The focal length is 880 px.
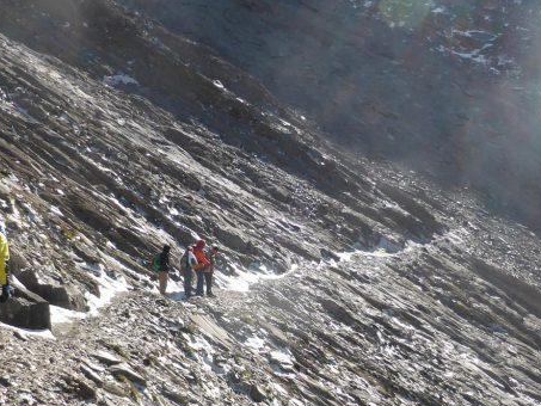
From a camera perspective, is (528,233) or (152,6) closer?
(528,233)

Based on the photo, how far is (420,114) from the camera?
66282 mm

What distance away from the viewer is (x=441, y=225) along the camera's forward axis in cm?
4815

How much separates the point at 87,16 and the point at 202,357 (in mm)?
40825

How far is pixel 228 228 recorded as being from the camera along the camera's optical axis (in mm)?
32276

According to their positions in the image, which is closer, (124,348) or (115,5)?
(124,348)

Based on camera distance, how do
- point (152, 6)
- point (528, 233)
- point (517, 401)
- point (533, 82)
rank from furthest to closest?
point (533, 82) > point (152, 6) > point (528, 233) > point (517, 401)

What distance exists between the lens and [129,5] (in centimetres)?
6275

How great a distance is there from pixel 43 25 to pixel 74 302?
36286 millimetres

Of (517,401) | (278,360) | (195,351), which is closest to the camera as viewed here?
(195,351)

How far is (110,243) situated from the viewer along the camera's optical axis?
24.1 metres

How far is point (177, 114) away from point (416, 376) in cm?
2483

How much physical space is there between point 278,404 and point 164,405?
13.7ft

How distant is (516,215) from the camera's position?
55.4 meters

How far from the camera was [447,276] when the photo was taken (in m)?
40.1

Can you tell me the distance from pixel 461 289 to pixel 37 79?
20.5 metres

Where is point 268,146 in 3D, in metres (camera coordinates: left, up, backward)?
(0.14, 3.01, -48.17)

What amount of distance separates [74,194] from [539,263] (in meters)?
30.0

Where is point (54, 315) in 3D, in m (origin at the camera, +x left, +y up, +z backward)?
(3.92, -2.04, -15.73)

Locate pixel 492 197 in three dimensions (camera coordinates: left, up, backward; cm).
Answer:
(-1425, 28, -5695)

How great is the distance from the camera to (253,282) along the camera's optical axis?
28.4 meters

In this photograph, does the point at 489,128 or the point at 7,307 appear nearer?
the point at 7,307

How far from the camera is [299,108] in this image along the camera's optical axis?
59.9 metres
